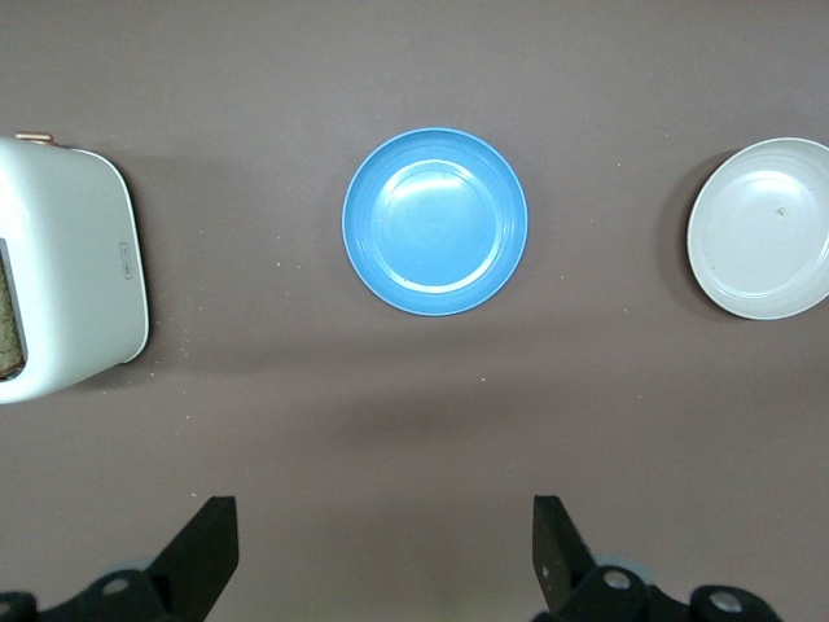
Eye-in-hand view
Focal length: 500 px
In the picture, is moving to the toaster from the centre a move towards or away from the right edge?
away from
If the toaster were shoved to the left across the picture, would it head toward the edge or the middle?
the edge
